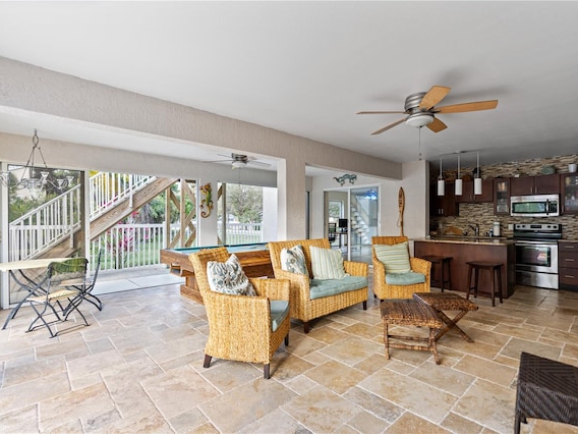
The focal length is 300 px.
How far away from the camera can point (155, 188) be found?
296 inches

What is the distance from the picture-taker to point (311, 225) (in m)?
8.87

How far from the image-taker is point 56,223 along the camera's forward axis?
507cm

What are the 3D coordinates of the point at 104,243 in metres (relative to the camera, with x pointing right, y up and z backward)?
(-4.30, -0.63, -7.08)

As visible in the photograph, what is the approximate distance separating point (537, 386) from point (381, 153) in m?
4.73

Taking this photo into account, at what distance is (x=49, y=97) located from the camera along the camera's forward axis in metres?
2.59

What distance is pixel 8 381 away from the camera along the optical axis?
2.38 metres

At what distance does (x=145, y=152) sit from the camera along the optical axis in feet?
18.4

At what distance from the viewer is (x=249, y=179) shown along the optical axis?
24.1ft

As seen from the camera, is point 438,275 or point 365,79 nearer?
point 365,79

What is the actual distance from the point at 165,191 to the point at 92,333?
4924mm

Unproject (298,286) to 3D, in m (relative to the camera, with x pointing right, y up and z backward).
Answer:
(0.11, -0.79, -3.36)

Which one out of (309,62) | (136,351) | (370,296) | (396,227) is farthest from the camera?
(396,227)

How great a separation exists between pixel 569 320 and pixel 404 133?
3166 mm

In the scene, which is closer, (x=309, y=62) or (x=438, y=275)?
(x=309, y=62)

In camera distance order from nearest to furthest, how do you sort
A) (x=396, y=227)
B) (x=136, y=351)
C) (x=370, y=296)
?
1. (x=136, y=351)
2. (x=370, y=296)
3. (x=396, y=227)

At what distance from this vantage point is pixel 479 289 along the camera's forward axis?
189 inches

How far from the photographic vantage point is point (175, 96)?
3.13 m

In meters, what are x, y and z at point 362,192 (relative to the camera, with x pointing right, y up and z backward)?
(1.94, 0.65, -7.73)

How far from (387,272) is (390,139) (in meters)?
2.09

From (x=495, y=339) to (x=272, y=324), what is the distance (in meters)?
2.38

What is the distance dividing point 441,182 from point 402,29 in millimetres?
4138
